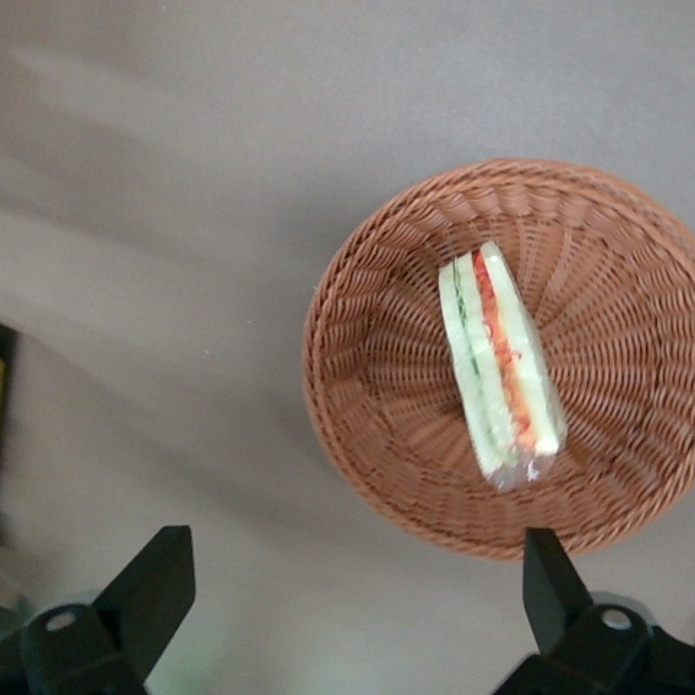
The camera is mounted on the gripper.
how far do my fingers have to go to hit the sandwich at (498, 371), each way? right 0.070 m, then up 0.012 m, then forward 0.183 m
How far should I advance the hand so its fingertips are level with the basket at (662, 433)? 0.236 m
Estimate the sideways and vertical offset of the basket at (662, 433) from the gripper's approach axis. right 0.200 m, then down 0.044 m
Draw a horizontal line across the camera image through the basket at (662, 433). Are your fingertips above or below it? below
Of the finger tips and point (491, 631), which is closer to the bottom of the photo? point (491, 631)
